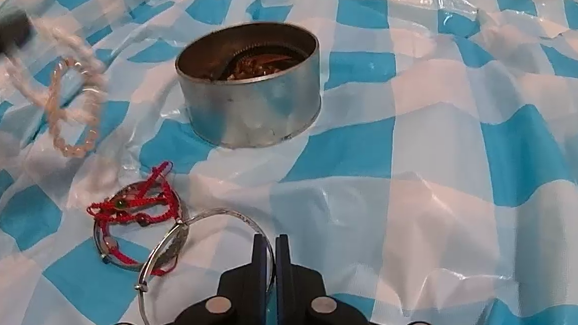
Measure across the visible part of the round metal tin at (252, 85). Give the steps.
True size ≈ 8.7 cm
Edge pixels: (184, 98), (320, 73)
Apparent size = √((320 - 184)² + (98 - 73)²) = 138 px
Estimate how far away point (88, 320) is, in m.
0.125
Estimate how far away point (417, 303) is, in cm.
11.1
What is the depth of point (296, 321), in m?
0.075
